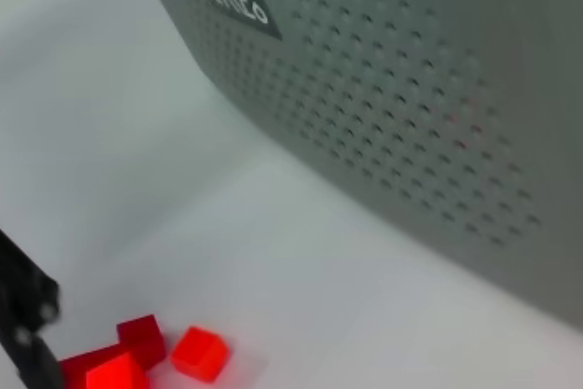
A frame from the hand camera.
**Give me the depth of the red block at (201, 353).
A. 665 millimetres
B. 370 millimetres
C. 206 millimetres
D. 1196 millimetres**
B

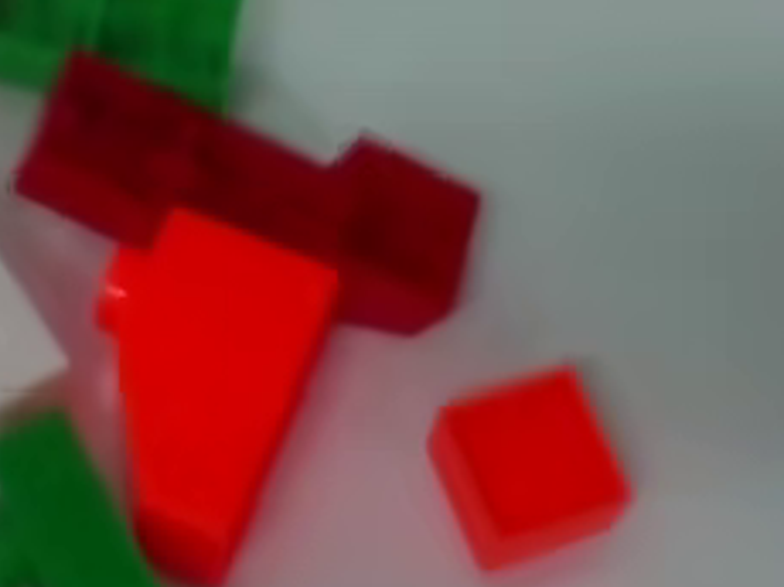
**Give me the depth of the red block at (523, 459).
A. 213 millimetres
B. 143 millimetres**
A

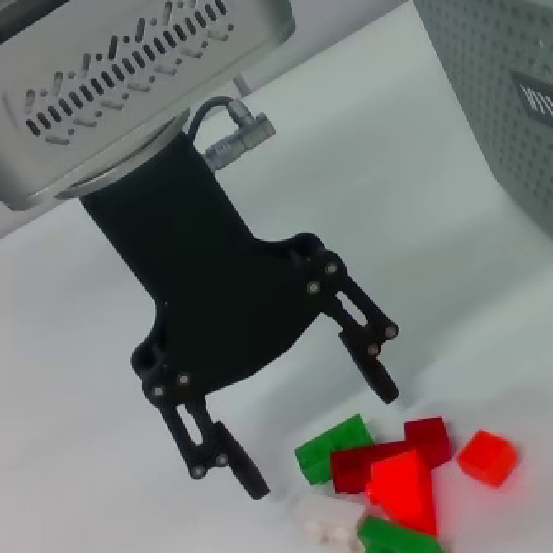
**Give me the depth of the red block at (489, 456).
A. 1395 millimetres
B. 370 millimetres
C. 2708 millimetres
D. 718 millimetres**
B

